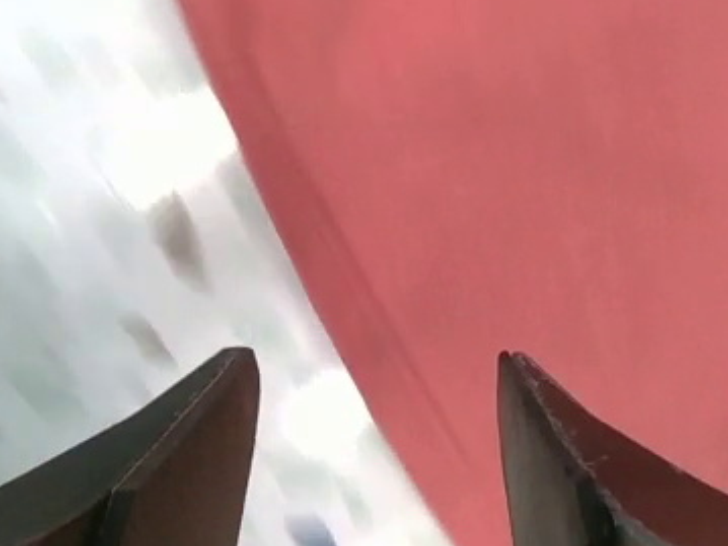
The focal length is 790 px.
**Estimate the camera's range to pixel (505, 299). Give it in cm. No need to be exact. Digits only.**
25

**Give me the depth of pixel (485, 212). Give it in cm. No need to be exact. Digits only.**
24

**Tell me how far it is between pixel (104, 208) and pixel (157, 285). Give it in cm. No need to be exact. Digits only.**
3

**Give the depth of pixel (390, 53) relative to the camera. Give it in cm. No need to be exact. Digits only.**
22

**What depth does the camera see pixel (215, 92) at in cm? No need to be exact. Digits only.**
23

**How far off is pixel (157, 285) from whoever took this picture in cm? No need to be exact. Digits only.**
25

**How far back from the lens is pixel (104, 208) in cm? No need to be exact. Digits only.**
24

